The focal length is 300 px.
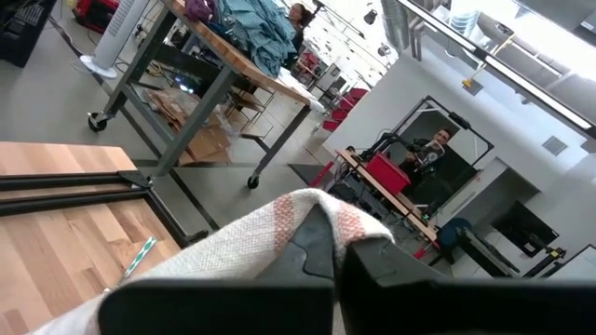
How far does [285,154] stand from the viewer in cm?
442.7

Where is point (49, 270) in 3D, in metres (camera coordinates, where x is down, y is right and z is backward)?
(0.167, -0.392, -0.471)

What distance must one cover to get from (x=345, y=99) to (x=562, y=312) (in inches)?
219.26

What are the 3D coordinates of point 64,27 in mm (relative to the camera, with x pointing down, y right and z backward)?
(-1277, -2149, -2751)

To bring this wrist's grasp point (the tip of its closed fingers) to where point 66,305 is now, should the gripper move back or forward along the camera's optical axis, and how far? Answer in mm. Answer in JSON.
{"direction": "forward", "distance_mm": 340}

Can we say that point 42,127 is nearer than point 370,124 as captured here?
Yes

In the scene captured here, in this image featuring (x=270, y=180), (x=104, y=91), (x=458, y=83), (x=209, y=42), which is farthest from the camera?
(x=458, y=83)

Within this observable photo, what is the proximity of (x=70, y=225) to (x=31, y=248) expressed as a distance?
0.077m

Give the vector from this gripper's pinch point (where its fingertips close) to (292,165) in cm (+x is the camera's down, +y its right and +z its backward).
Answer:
(-1.8, -6.1, -415.2)

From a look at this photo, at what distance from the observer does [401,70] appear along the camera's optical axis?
5.021m

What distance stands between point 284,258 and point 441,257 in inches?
152.33

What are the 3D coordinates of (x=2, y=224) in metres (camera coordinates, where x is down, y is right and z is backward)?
(0.096, -0.470, -0.475)

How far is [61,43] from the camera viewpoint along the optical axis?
2.531m

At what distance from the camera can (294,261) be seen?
0.063 m

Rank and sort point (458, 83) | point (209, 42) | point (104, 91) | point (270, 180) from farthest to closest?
point (458, 83)
point (270, 180)
point (104, 91)
point (209, 42)

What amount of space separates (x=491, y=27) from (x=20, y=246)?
4433 millimetres

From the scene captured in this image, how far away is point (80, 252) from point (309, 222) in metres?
0.602

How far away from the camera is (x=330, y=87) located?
17.693 ft

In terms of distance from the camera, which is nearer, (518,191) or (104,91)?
(104,91)

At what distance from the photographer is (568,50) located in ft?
7.982

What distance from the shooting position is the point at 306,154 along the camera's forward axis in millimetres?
5058

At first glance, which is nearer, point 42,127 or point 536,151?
point 42,127

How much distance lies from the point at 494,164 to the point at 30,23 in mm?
5082

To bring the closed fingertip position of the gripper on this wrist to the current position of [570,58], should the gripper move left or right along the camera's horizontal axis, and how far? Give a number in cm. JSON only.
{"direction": "right", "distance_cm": 229.2}

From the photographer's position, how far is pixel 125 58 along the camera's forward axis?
2968mm

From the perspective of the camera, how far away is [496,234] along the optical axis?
3217 millimetres

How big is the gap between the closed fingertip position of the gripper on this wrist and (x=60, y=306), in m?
0.530
